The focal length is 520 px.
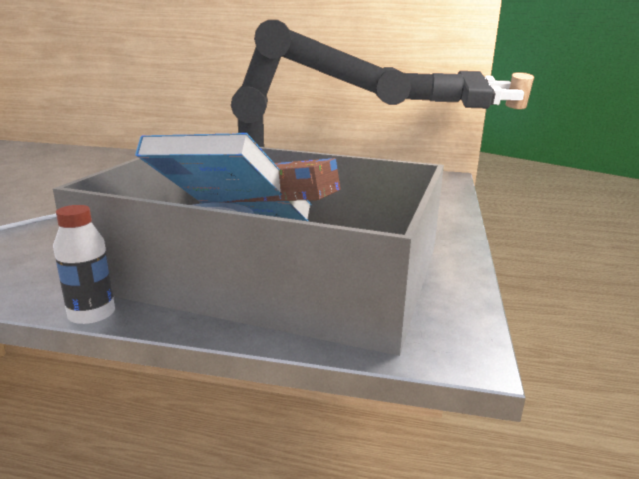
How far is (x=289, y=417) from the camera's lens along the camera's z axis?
1.327 meters

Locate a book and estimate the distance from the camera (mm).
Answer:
(220,170), 566 mm

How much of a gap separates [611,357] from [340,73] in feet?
4.235

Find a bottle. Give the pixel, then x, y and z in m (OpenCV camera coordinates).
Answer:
(82, 266), at (-0.230, 0.027, 0.501)

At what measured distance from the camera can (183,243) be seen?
51.6 cm

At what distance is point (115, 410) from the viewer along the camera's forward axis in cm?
133.9

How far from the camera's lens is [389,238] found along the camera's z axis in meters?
0.442

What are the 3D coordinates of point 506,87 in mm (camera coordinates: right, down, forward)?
(338, -275, 932)

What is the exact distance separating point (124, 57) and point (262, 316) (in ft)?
2.833

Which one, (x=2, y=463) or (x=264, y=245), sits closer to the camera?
(x=264, y=245)

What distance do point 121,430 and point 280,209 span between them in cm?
91.2

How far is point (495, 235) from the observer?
2491 mm

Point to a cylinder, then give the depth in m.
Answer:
(522, 85), 0.893 m

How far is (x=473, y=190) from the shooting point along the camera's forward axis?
96.5 cm

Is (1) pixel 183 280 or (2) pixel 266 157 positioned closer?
(1) pixel 183 280

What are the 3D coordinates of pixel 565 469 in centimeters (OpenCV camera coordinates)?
(56.7, 53.1, 118.8)

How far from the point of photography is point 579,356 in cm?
159.2

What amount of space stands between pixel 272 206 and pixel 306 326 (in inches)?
7.96

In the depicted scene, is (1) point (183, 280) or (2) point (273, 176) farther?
(2) point (273, 176)

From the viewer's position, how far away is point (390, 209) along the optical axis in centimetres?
70.2
